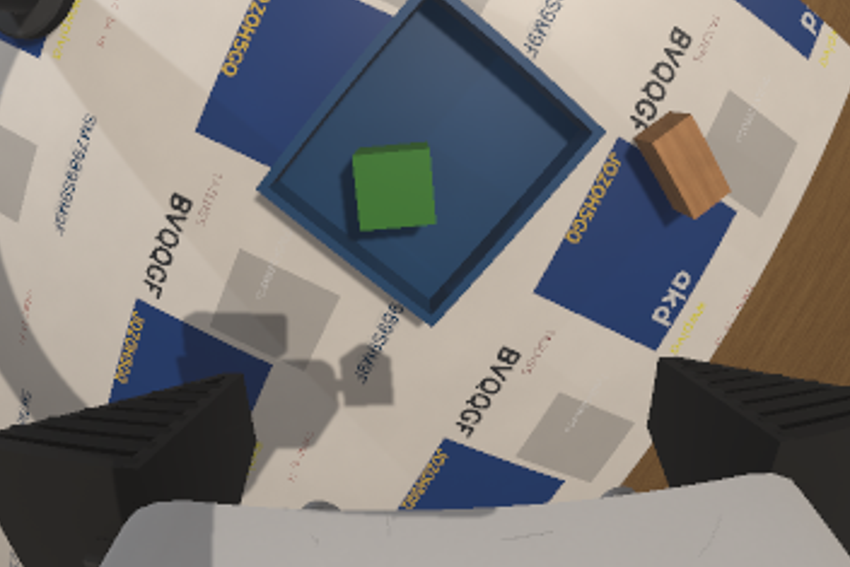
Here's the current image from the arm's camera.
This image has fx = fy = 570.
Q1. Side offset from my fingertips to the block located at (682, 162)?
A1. It's 18.1 cm right.

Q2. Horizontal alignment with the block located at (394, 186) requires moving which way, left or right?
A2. That's left.

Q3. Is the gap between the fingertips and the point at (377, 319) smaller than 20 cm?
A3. No

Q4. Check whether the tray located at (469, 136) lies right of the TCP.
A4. Yes

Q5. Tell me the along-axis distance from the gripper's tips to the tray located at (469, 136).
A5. 31.6 cm from the fingertips.

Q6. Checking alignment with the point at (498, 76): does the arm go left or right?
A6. That's right.

